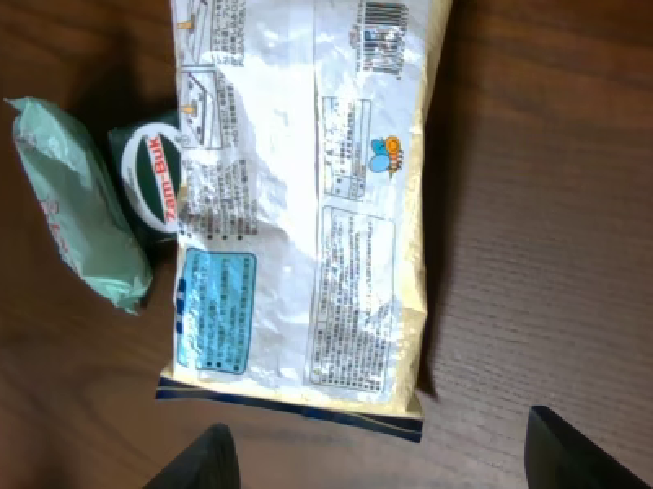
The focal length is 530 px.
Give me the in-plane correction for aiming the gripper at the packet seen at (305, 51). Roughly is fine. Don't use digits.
two centimetres to the left, six centimetres up
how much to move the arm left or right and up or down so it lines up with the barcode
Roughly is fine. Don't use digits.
zero centimetres to the right, seven centimetres up
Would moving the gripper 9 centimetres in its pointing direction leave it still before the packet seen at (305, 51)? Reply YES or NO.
YES
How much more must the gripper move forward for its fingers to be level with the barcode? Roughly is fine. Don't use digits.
fourteen centimetres
